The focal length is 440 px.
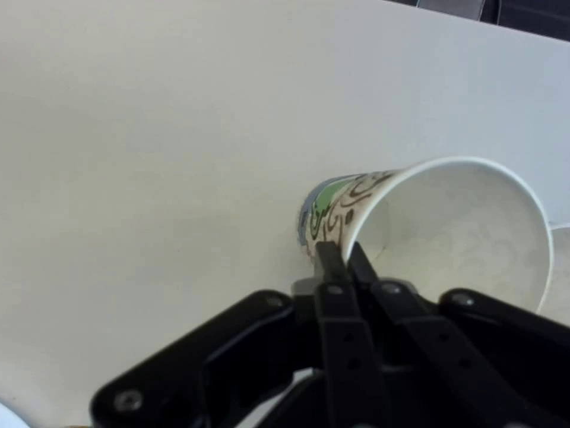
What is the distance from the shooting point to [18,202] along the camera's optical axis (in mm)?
311

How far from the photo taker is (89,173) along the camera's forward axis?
314mm

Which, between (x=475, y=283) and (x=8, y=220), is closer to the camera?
(x=475, y=283)

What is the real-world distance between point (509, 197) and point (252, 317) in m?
0.127

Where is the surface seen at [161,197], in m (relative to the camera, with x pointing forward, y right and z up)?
(0.328, -0.094, 0.013)

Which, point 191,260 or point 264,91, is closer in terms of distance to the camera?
point 264,91

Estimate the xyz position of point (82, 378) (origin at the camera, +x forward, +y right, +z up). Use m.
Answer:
(0.357, -0.170, -0.139)

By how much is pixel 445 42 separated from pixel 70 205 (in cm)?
30.6

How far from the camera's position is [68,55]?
29.1 centimetres

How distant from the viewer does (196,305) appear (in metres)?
0.357

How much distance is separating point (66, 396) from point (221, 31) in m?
0.320

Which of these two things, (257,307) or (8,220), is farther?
(8,220)

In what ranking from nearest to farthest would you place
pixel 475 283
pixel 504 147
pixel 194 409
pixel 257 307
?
pixel 194 409
pixel 257 307
pixel 475 283
pixel 504 147

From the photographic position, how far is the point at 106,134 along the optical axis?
0.309 metres

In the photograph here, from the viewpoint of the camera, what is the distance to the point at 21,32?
0.928 ft

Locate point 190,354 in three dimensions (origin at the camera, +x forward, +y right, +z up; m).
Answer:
(0.098, -0.022, -0.032)

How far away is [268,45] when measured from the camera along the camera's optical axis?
0.313m

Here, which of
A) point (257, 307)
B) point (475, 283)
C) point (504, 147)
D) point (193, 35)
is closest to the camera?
point (257, 307)

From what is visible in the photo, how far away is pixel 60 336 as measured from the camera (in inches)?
13.51

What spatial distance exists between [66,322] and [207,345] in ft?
0.961

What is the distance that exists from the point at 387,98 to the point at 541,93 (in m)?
0.127

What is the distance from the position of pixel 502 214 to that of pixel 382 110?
171 mm

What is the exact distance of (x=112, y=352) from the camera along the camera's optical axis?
0.355 metres
